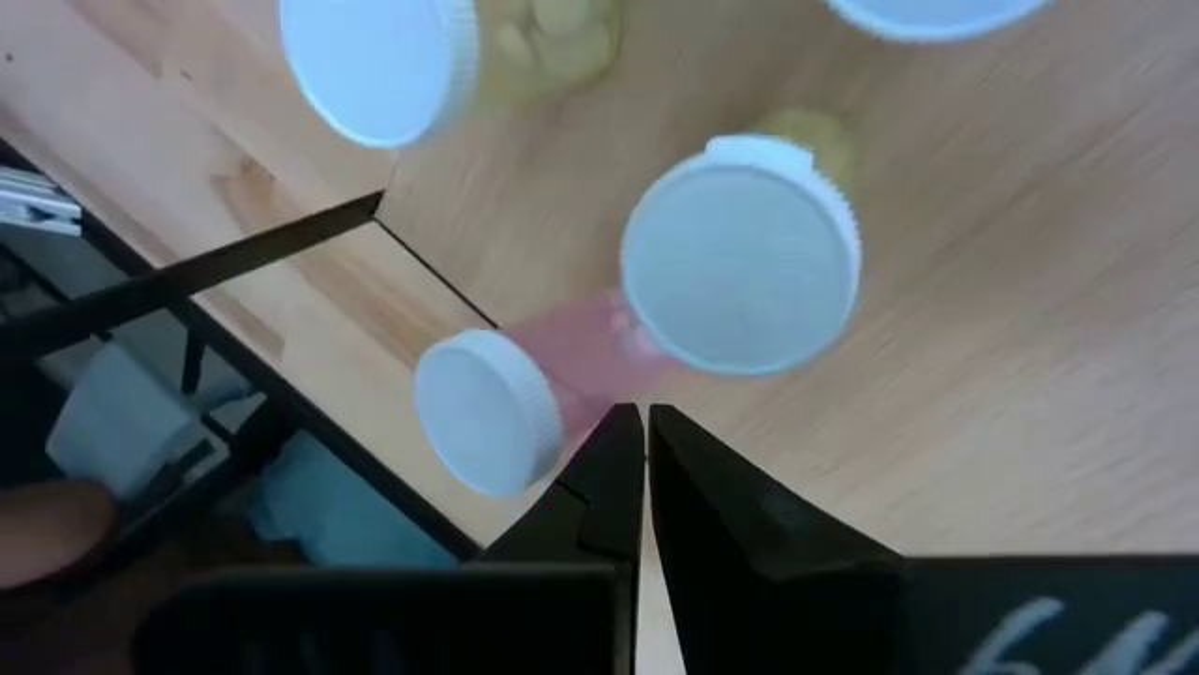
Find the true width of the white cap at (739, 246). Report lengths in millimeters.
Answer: Something like 26 millimeters.
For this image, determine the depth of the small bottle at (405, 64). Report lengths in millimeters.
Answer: Around 74 millimeters.
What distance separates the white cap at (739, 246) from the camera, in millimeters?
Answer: I'd estimate 67 millimeters.
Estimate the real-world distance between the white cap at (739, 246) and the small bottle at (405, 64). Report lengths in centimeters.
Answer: Around 4.6 centimeters, point to point.
